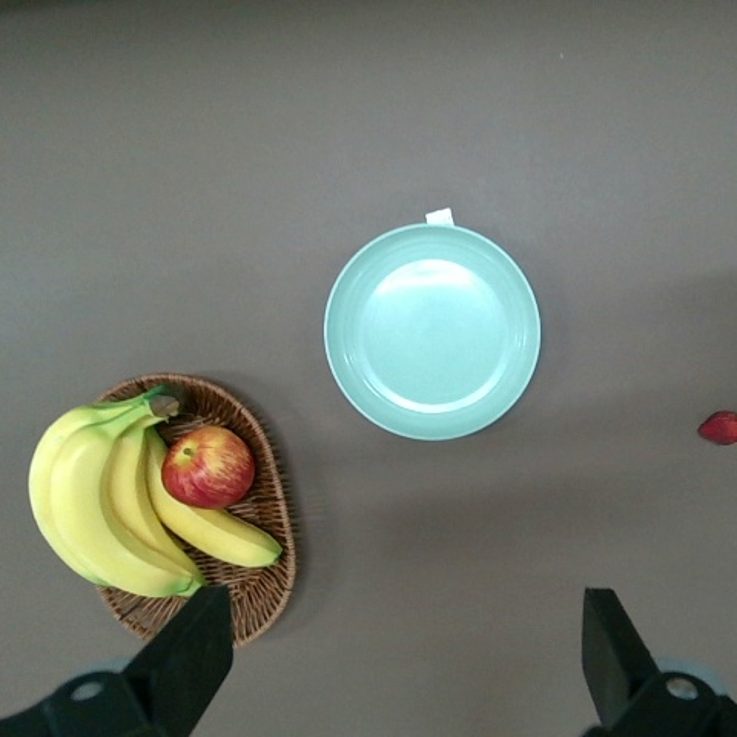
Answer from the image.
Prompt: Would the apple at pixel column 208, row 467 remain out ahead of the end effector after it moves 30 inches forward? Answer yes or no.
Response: no

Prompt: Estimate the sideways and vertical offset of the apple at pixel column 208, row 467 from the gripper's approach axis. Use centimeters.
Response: left by 20.0 centimeters, down by 5.0 centimeters

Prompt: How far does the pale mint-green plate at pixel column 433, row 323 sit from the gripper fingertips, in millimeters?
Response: about 412 millimeters

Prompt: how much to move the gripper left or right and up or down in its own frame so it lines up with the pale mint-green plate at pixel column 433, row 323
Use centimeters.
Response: left by 0.3 centimeters, up by 7.6 centimeters

